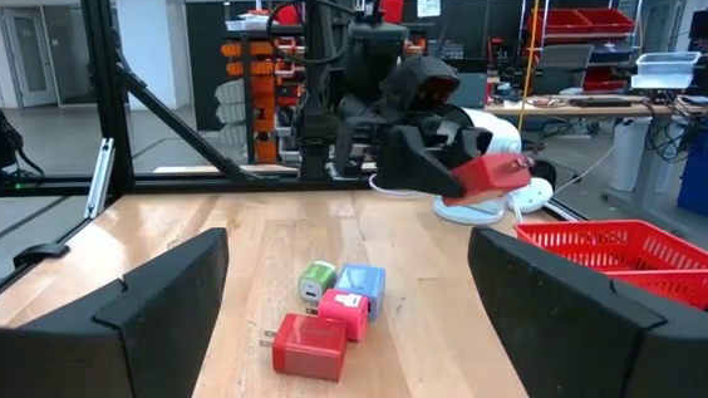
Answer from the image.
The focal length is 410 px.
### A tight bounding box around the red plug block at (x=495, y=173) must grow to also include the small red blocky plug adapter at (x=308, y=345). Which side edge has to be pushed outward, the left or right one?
left

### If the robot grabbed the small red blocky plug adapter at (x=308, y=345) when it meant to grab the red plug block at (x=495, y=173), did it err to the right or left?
left

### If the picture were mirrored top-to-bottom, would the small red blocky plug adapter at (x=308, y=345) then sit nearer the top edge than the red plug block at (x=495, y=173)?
yes

